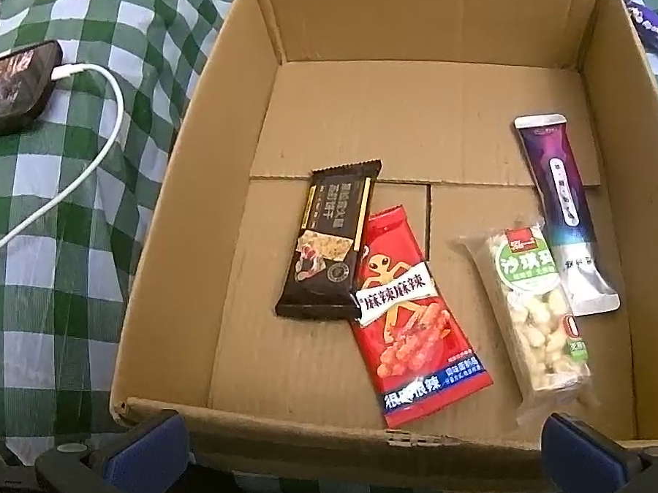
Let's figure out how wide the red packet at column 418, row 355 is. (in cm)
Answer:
5.7 cm.
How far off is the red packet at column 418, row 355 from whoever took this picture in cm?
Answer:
31.9 cm.
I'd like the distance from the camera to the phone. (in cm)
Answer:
28.8 cm.
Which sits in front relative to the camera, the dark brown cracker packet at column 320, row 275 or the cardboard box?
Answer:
The dark brown cracker packet.
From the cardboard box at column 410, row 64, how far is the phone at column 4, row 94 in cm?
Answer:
32.5 cm.
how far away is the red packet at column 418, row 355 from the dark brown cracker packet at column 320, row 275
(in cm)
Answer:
7.7 cm.
